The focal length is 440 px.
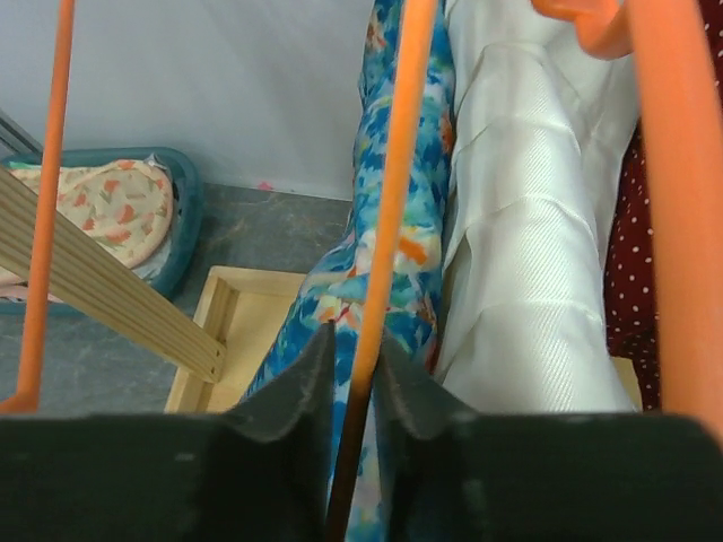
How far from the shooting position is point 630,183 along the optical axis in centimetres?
24.6

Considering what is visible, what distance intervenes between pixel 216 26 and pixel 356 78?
0.15 meters

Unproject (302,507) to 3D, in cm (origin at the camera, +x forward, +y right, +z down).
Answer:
(6.6, -0.9, 3.6)

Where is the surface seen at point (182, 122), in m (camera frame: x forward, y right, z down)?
(0.598, -0.241, -0.204)

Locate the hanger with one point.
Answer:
(395, 203)

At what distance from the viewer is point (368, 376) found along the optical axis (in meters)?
0.10

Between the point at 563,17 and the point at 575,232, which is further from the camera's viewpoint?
the point at 575,232

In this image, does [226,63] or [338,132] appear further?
[338,132]

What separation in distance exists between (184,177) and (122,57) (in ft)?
0.52

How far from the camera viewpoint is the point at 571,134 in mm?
175

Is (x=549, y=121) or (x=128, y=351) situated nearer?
(x=549, y=121)

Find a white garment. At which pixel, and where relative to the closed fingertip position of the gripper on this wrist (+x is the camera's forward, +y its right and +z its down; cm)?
(531,282), offset (-0.5, 5.8, -1.7)

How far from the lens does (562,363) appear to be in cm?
13.1

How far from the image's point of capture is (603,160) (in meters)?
0.24

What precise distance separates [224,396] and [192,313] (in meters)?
0.13

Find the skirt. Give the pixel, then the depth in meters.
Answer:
(322, 300), 0.186 meters

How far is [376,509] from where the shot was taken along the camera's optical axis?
14.2cm

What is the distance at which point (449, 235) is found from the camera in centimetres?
19.1

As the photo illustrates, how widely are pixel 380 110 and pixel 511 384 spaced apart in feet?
0.54

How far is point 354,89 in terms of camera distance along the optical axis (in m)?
0.48
